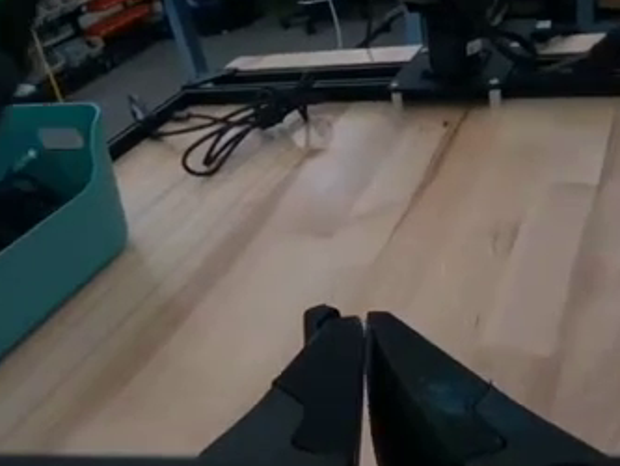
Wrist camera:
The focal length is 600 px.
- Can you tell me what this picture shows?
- A dark gripper points out over a light wooden table with a teal container on the left, a bundle of black cable toward the back, and black equipment mounted along the far edge.
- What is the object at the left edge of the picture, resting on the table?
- A teal plastic bin
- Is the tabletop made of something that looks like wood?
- Yes, the tabletop has a light wood grain.
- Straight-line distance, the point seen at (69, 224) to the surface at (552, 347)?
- 36.4 cm
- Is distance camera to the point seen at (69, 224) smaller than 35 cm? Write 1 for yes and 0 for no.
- 0
